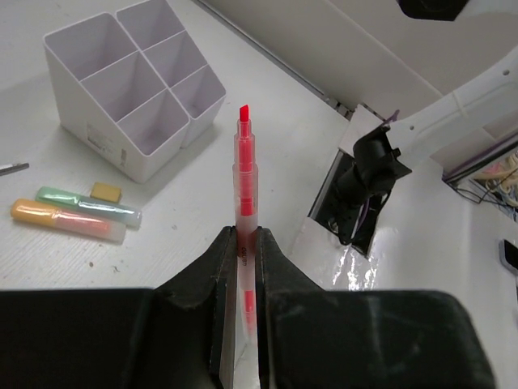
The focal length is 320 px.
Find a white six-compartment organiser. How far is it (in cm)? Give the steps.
Location: (137, 89)
Edges: (66, 128), (194, 42)
Size in pixels = √((194 − 66)² + (128 − 42)²) = 154 px
Real size ≈ 21.7 cm
Depth = focal length × real size / size in pixels = 320 × 21.7 / 154 = 45.1 cm
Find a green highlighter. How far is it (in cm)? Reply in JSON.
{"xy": [89, 206], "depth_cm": 37.9}
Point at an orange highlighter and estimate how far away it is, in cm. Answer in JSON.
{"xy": [29, 211], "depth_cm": 34.7}
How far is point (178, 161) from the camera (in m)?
0.480
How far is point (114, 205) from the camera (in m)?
0.395
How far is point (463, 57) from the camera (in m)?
0.620
